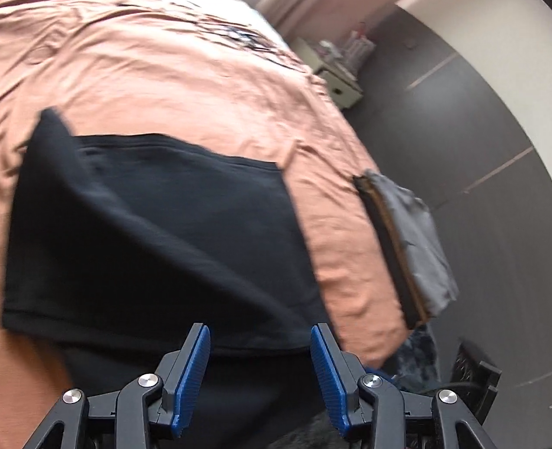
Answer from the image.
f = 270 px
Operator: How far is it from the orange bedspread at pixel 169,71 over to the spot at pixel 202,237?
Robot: 346 mm
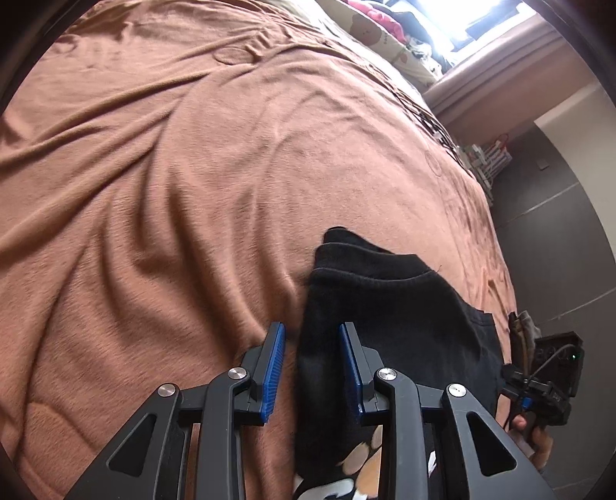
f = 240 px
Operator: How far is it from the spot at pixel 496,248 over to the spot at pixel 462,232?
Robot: 199 mm
